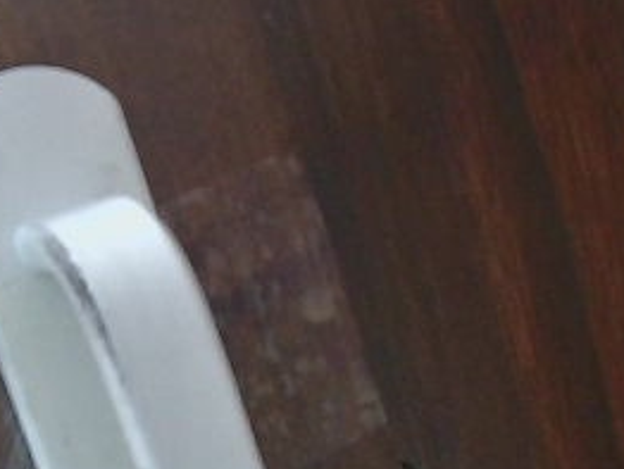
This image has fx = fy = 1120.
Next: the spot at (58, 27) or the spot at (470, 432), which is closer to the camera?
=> The spot at (58, 27)
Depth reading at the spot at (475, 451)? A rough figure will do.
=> Around 230mm
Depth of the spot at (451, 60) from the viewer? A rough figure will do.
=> Around 225mm
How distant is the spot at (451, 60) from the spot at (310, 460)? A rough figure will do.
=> Around 83mm
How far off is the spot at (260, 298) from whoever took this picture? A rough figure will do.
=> Around 213mm
